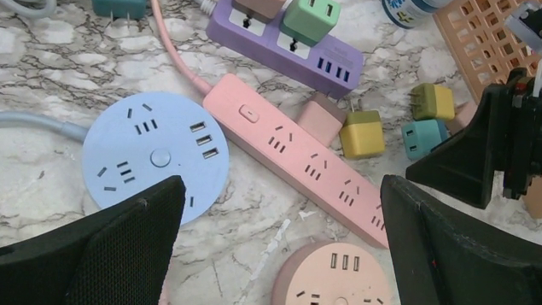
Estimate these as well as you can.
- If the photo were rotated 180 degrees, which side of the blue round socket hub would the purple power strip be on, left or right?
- left
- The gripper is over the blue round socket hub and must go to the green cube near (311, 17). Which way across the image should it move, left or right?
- right
